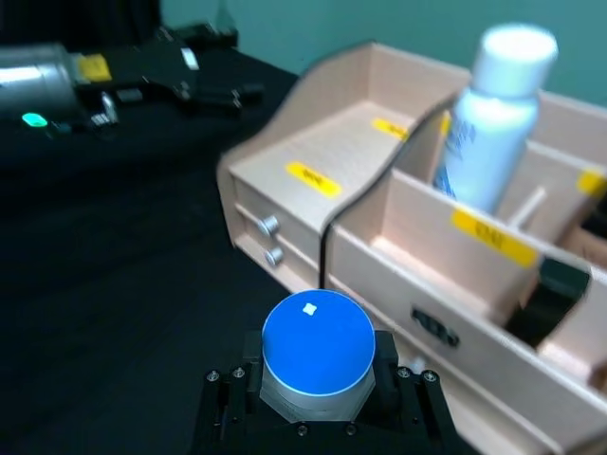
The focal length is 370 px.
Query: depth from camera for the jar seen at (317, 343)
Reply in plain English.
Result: Depth: 150 mm.
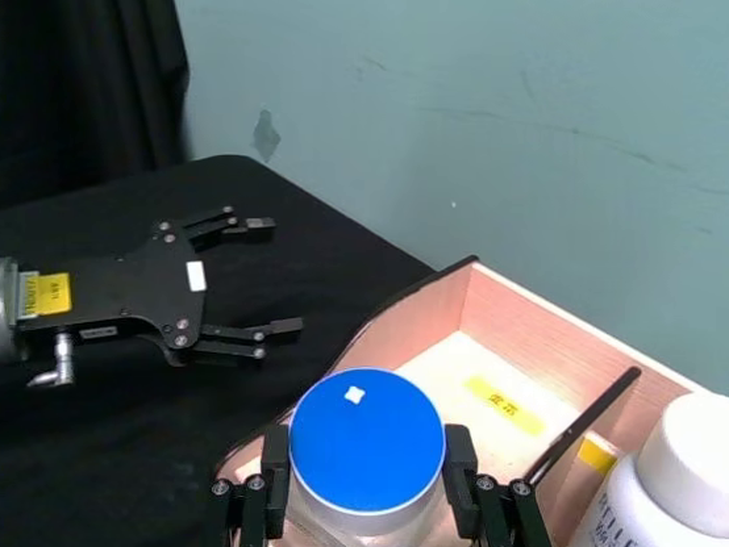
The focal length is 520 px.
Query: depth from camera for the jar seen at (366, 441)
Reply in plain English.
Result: Depth: 151 mm.
